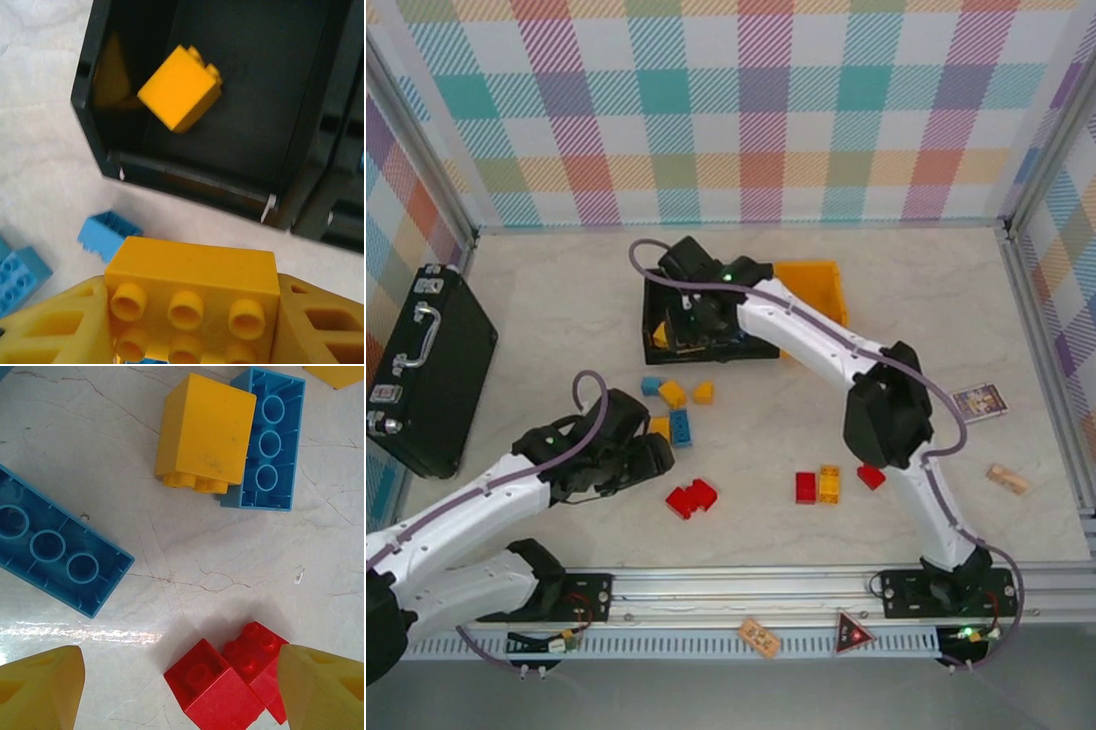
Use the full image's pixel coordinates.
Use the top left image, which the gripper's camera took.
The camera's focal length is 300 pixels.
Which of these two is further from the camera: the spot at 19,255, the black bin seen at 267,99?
the spot at 19,255
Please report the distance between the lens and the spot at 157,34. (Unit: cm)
around 19.3 cm
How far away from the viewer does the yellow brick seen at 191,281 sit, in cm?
around 7.4 cm
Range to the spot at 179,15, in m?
around 0.209 m
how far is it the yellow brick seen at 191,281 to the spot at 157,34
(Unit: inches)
around 6.7 in
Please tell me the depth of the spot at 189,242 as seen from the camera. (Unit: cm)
around 21.6 cm
